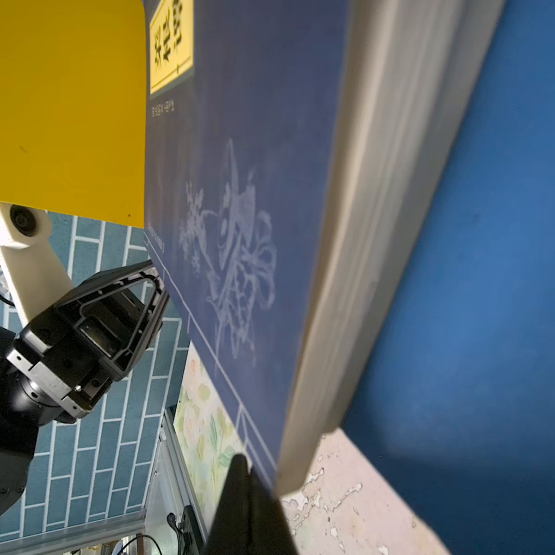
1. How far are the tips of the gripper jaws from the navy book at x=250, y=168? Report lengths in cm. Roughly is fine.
8 cm
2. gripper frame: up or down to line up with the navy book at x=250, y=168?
up
